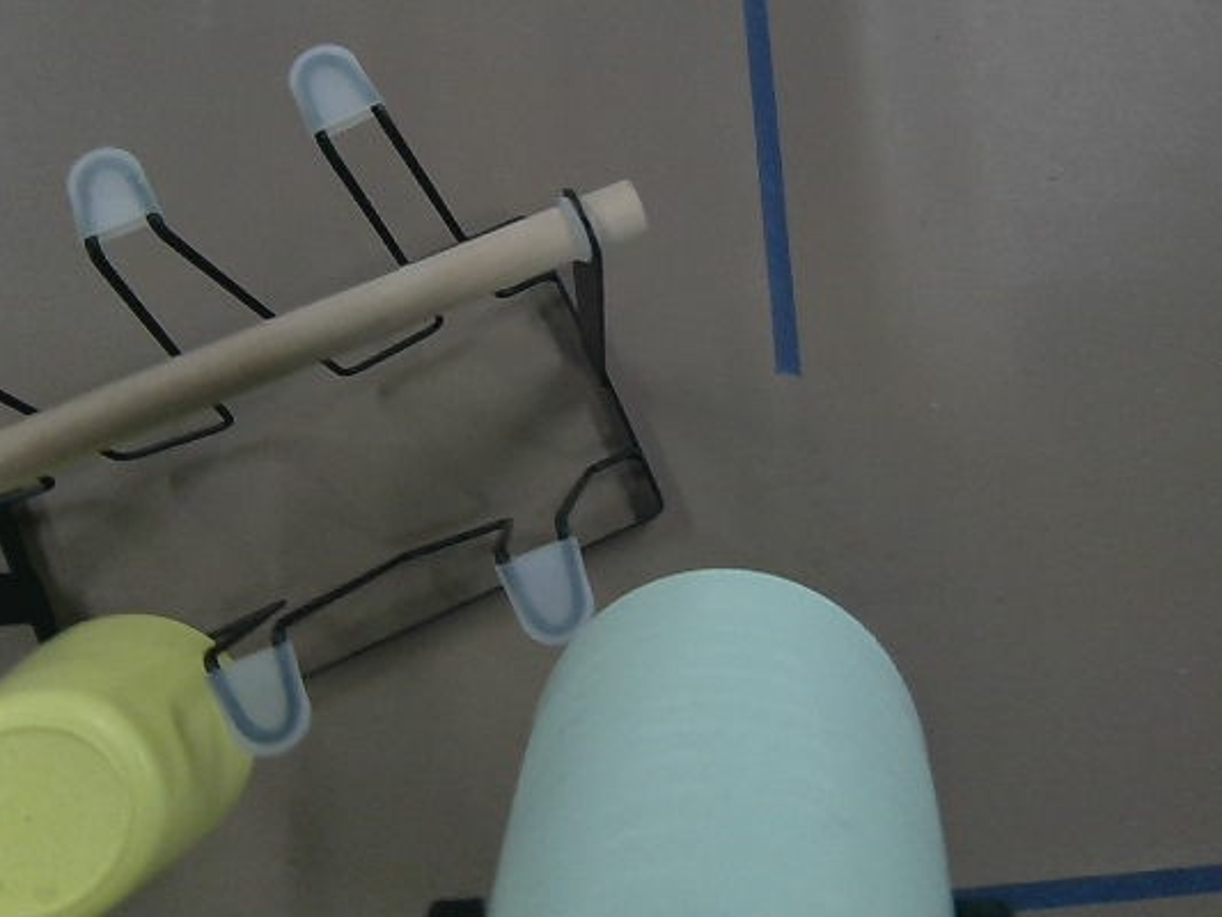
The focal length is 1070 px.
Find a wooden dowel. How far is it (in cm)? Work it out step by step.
Pixel: (255, 356)
Endpoints: (257, 326), (278, 377)
Span in pixels = √((278 − 257)² + (377 − 326)²) = 55 px
True span ≈ 1.2 cm
Distance = focal length × true span / span in pixels = 1070 × 1.2 / 55 = 23.3 cm
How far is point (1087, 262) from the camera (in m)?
0.45
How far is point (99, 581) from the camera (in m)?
0.40
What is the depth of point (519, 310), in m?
0.43
